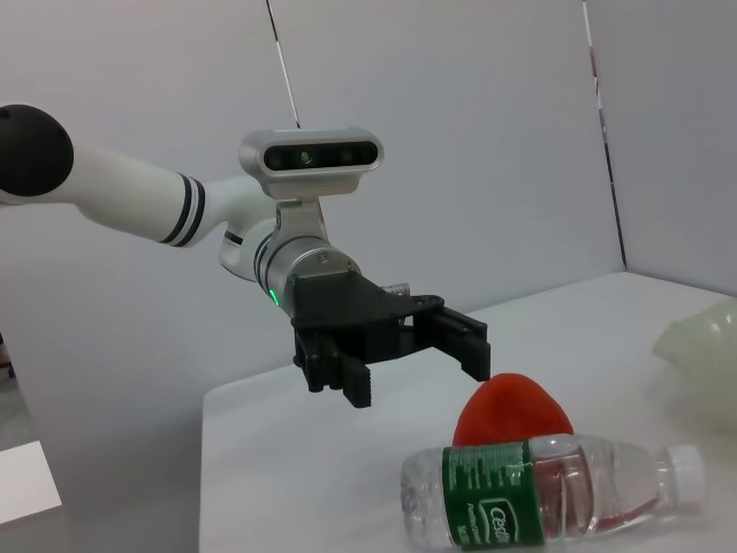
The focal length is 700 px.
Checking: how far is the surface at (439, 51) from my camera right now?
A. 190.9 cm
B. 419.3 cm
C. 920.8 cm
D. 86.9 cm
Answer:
D
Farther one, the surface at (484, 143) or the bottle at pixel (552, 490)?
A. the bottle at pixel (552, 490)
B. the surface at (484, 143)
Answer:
B
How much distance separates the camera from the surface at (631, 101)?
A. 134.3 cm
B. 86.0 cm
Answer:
B
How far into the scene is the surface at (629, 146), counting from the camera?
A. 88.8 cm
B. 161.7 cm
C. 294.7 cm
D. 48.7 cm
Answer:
A
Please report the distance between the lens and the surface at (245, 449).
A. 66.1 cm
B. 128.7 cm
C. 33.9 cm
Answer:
A
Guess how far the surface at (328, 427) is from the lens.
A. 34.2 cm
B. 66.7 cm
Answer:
B
